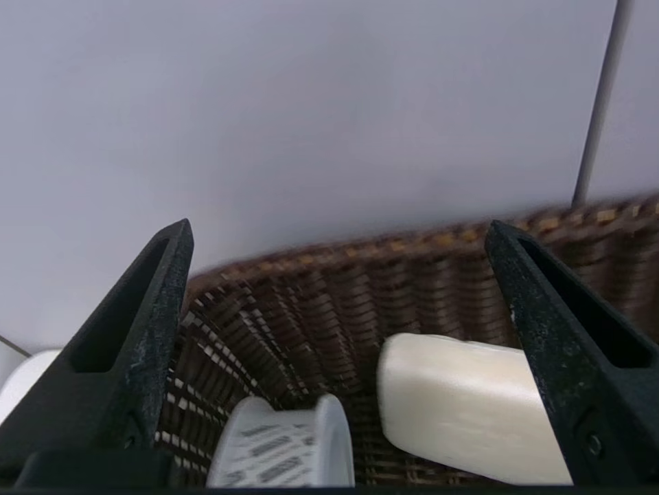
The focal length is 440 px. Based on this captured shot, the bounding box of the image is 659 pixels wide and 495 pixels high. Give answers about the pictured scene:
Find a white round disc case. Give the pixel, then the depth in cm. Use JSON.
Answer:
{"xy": [285, 447], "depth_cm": 15.3}

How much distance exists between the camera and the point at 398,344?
0.224 m

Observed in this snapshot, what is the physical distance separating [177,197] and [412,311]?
0.425 feet

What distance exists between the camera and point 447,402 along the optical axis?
0.212m

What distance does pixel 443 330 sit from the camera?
0.231 meters

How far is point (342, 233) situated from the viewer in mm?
226

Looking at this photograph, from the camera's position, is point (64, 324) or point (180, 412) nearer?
point (180, 412)

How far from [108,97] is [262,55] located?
6.9cm

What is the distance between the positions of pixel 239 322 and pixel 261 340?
1.8 centimetres

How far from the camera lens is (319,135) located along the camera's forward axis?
182mm

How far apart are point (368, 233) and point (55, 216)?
0.554ft

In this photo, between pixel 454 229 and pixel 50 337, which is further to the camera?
pixel 50 337

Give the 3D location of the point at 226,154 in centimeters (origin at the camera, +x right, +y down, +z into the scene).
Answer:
(-4.5, -4.1, 19.3)

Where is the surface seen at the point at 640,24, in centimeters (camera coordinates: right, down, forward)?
(9.8, -7.0, 14.5)

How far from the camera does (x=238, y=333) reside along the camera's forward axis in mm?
228

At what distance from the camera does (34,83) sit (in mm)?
171

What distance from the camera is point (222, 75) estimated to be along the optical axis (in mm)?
165

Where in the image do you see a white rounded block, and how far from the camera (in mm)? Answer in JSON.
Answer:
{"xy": [456, 406], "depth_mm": 211}

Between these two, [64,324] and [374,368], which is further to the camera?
[64,324]
